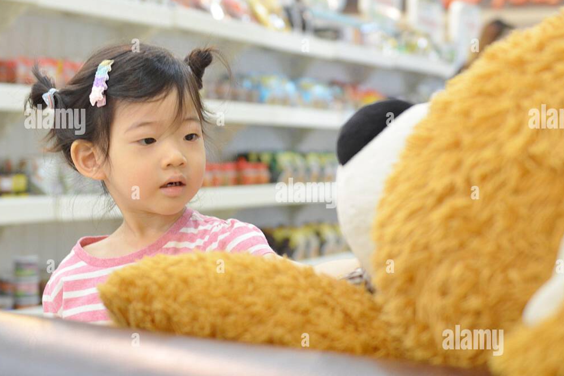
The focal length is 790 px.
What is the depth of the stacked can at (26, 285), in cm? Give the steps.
Edge pixels: (26, 256), (28, 307)
Real size ≈ 20.3 cm
Size in pixels = √((28 - 26)² + (307 - 256)²) = 51 px
Distance = focal length × real size / size in pixels = 790 × 20.3 / 51 = 314.5 cm
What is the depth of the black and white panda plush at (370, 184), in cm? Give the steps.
Edge pixels: (427, 102), (368, 275)
Real size ≈ 18.1 cm
Size in pixels = √((427 - 368)² + (275 - 102)²) = 183 px
Distance = focal length × real size / size in pixels = 790 × 18.1 / 183 = 78.1 cm
